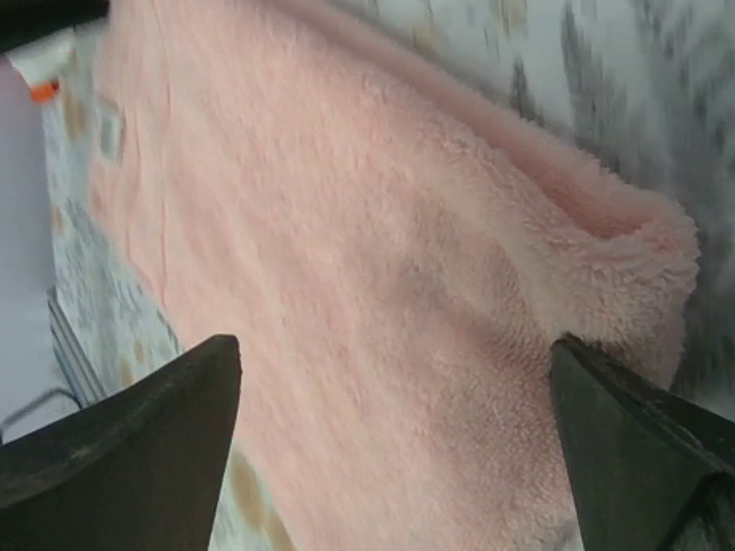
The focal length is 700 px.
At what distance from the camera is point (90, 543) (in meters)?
0.081

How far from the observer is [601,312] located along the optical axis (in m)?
0.138

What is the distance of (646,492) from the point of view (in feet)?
0.303

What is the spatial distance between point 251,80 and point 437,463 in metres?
0.146

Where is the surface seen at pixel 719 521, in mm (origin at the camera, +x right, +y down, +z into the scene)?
(37, 26, 71)

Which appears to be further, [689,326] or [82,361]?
[82,361]

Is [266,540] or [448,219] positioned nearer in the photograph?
[448,219]

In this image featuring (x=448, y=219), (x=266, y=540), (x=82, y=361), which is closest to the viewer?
(x=448, y=219)

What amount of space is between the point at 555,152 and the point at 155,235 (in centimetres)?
27.2

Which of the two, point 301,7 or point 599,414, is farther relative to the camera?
point 301,7

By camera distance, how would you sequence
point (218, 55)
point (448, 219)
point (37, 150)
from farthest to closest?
point (37, 150) > point (218, 55) > point (448, 219)

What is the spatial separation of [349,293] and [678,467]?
14.4 cm

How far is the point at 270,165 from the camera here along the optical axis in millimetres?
246

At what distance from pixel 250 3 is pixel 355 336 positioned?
0.392 ft

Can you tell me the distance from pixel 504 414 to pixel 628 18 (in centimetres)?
9.4

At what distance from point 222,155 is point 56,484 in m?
0.218

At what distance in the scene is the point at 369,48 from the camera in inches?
7.73

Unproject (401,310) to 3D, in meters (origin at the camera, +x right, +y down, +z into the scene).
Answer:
(0.010, 0.010, 0.196)

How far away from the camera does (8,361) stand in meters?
0.793

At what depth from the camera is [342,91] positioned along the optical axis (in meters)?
0.197

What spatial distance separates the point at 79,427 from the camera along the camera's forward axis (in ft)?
0.314

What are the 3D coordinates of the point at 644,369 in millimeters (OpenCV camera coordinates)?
(54, 18, 134)

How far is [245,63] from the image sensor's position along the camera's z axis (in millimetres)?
247
